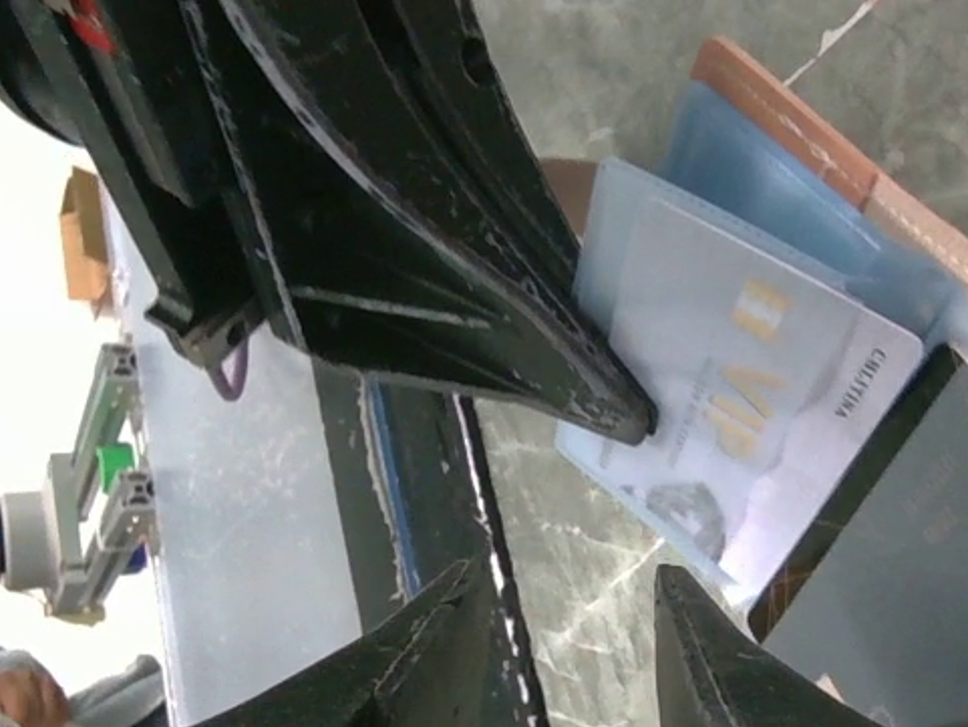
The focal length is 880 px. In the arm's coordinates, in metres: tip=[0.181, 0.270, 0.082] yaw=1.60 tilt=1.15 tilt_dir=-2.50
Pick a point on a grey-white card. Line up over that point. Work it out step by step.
Grey-white card: pixel (739, 381)
Where the gripper would land: (786, 560)
Offset right in the picture: about 0.003 m
Offset up in the picture: about 0.036 m
Picture right, in the arm's axes = (cos(yaw), sin(yaw)) = (cos(1.60), sin(1.60)) = (-0.029, 1.000)
Picture up, in the arm's axes = (-sin(yaw), cos(yaw)) = (-1.000, -0.029)
Move = offset right * picture right + offset up * picture up = 0.003 * (-0.029, 1.000) + 0.036 * (-1.000, -0.029) = (-0.036, 0.002) m
New position = tip + move = (0.181, 0.270) + (-0.036, 0.002) = (0.145, 0.272) m
Length of the move = sqrt((-0.036)^2 + 0.002^2) = 0.036 m
Already lined up (within 0.02 m)? 0.036 >= 0.02, so no
